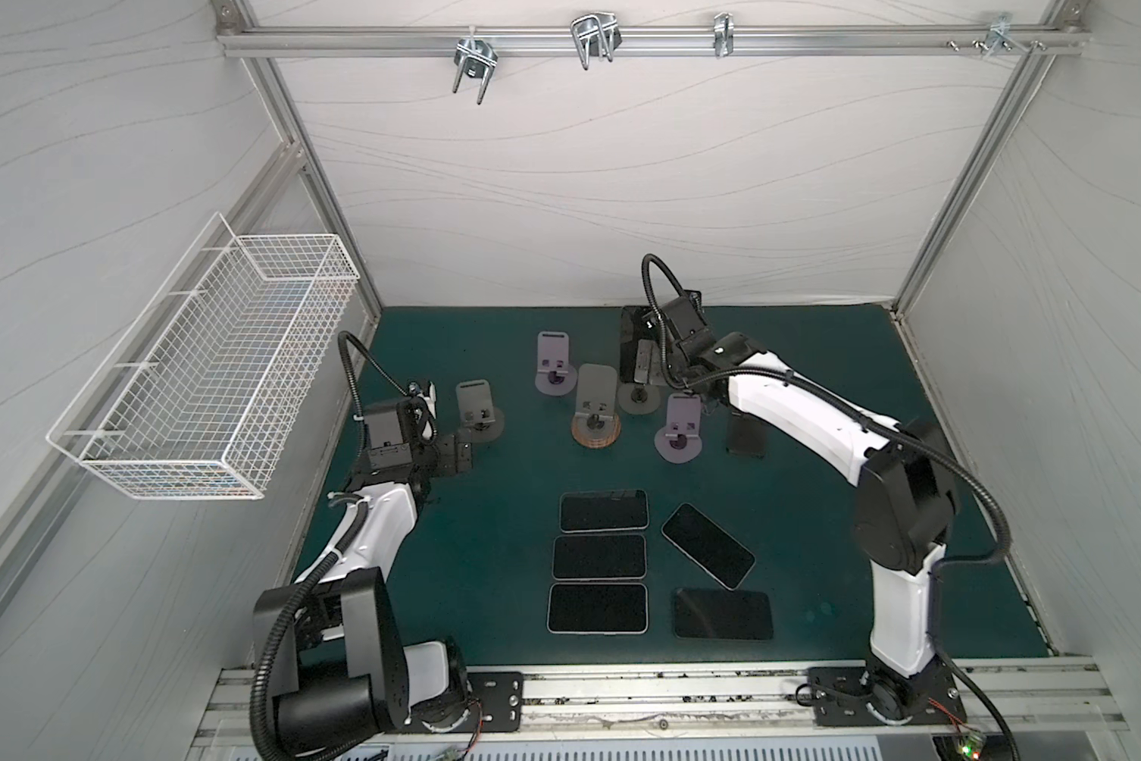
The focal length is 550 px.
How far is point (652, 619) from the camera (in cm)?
81.7
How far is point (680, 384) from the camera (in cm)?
67.6
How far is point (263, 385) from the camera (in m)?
0.607
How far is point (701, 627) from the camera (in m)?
1.103
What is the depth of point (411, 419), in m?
0.723
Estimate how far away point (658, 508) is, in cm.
92.7
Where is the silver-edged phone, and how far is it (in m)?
(686, 530), 0.910 m
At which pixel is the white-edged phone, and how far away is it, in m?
(608, 609), 0.833 m
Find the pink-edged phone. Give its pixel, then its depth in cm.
(623, 557), 89.1 cm
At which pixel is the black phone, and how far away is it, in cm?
(699, 615), 104.9 cm
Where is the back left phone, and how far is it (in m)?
(633, 511), 0.919 m
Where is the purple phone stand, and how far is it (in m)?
(682, 435), 0.974 m
